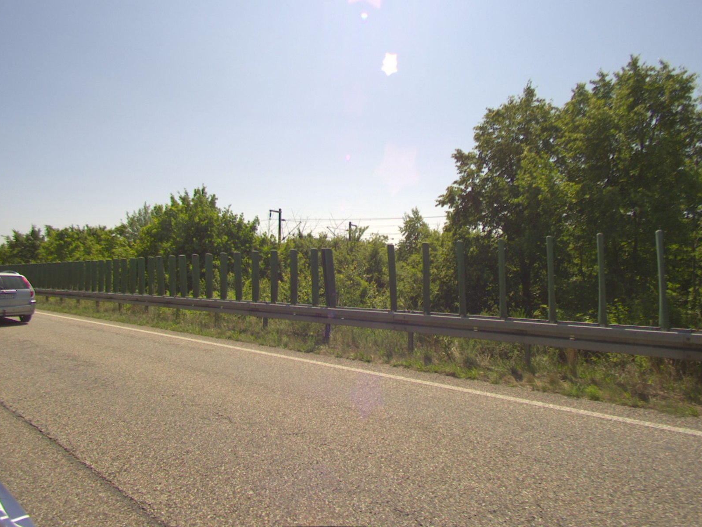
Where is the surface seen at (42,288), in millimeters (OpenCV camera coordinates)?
(-7516, 601, 10330)

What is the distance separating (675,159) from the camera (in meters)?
10.4

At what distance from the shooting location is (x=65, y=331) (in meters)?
10.6

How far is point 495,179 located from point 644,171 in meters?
3.43

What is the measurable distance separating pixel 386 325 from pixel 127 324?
835 centimetres

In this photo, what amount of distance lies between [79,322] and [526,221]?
13.3m

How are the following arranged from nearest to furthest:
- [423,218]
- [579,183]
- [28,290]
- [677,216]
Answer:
[677,216] < [28,290] < [579,183] < [423,218]

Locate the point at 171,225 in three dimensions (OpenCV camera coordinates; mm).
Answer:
(-9207, -1880, 22038)

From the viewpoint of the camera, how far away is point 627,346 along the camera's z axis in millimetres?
5506

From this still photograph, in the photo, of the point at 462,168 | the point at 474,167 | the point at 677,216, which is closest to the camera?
the point at 677,216

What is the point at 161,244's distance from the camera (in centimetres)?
2438

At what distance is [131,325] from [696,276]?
15.2m

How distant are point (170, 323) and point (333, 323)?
5229 millimetres

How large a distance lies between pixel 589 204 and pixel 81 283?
18.3m

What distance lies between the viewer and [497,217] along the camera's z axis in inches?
593

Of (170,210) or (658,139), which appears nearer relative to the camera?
(658,139)

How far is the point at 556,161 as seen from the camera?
12.5m

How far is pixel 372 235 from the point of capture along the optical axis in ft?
91.0

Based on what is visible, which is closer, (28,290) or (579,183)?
(28,290)

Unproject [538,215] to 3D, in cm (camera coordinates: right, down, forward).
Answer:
(529, -131, 1262)

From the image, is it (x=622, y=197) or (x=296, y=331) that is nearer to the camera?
(x=622, y=197)

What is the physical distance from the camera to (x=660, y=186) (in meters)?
9.76

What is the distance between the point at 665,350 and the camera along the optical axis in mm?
5367
